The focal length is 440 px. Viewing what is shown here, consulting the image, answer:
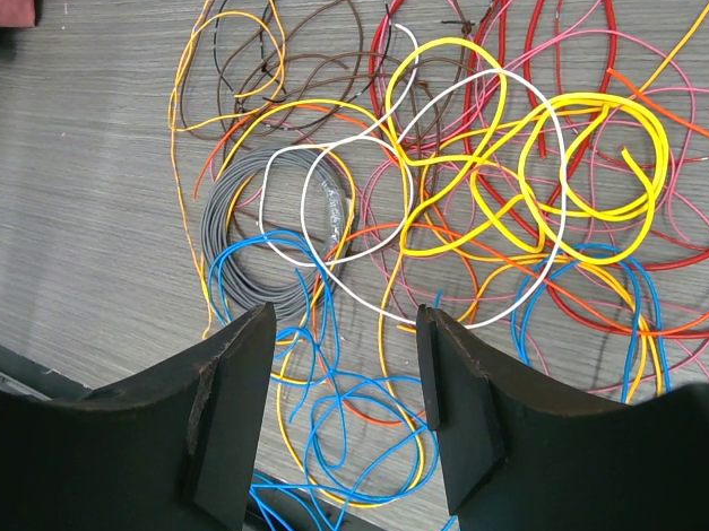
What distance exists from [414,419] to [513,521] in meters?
0.20

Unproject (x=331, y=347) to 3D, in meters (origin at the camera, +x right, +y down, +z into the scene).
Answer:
(-0.015, 0.054, 0.293)

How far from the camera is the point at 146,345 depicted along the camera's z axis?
14.18 inches

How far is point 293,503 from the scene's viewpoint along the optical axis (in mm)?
304

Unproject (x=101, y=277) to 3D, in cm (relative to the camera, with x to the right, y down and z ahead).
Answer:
(-22.1, 1.0, 38.3)

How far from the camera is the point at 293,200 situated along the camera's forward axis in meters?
0.31

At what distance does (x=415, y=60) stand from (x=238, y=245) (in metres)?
0.17

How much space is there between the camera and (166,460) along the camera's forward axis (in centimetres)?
6.7

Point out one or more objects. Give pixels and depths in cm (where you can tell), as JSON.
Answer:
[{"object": "white cable", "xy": [563, 197]}, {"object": "grey coil", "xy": [223, 199], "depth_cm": 32.0}]

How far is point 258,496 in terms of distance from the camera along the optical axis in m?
0.32

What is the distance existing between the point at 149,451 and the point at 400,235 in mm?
200

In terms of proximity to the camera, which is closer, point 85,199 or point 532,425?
point 532,425

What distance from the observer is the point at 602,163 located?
233mm

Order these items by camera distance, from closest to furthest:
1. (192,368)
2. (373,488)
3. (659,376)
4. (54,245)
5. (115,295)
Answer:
(192,368), (659,376), (373,488), (115,295), (54,245)

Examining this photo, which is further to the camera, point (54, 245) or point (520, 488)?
point (54, 245)

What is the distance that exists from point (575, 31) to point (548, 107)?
0.06 m

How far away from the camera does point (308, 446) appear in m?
0.30

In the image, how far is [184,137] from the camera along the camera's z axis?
0.35 metres
